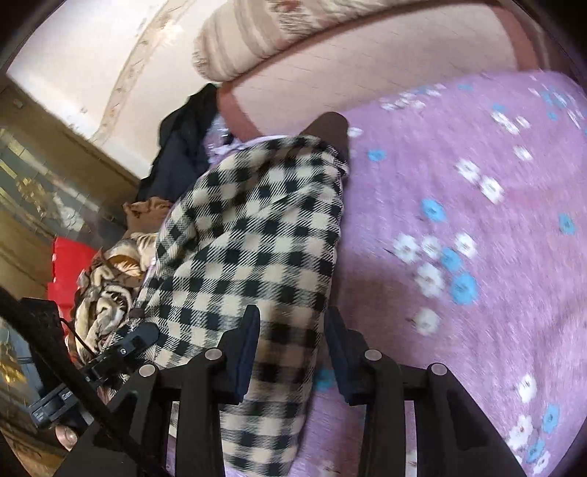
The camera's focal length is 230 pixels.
Less than 26 cm from the camera: is that where the point at (385, 273) is?
A: Yes
B: No
Answer:
A: Yes
Is the point at (411, 341) or is the point at (393, 208) the farther one from the camera?
A: the point at (393, 208)
B: the point at (411, 341)
Answer:
A: the point at (393, 208)
Estimate the true distance between the point at (341, 201) and the point at (411, 341).
A: 15.2 cm
B: 7.8 cm
Answer:
A: 15.2 cm
Give me the range from the camera to the point at (341, 201).
A: 42.7 cm
B: 22.7 cm
Answer:
B: 22.7 cm
closest to cam between the point at (186, 392) and the point at (395, 284)?
A: the point at (186, 392)
B: the point at (395, 284)
Answer:
A: the point at (186, 392)
